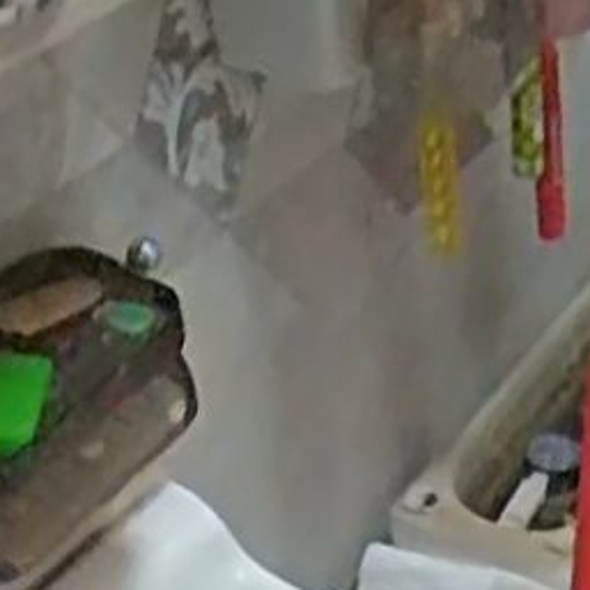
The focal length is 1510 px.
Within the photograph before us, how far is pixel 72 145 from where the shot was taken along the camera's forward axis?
65.5 cm

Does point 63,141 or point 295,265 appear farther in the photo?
point 295,265

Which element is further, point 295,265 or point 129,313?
point 295,265

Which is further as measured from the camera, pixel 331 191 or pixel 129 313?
pixel 331 191

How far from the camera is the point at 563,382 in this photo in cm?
113.0

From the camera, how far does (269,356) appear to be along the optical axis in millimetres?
808

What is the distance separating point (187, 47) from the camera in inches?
27.65

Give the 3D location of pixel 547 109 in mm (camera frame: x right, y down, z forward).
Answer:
(124, -91, 742)

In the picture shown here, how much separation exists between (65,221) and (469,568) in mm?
371

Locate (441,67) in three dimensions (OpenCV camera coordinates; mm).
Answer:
(65, -101, 669)

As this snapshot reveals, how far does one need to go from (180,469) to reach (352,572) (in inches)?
8.19

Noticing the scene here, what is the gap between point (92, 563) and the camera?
74.0cm

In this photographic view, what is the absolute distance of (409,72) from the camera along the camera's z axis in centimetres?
68.4

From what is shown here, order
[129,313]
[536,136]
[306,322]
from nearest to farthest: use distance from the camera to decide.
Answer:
1. [129,313]
2. [536,136]
3. [306,322]

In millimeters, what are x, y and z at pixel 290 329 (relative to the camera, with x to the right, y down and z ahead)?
(-2, 19, 824)

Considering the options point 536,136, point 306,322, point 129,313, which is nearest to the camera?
point 129,313

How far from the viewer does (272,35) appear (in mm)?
691

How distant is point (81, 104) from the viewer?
654 mm

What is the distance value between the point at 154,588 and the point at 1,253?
20.8cm

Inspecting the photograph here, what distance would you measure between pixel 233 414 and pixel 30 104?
0.746 ft

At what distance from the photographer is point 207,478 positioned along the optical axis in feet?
2.555

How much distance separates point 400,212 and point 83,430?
0.310 meters

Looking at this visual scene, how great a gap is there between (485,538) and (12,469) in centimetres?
41.5
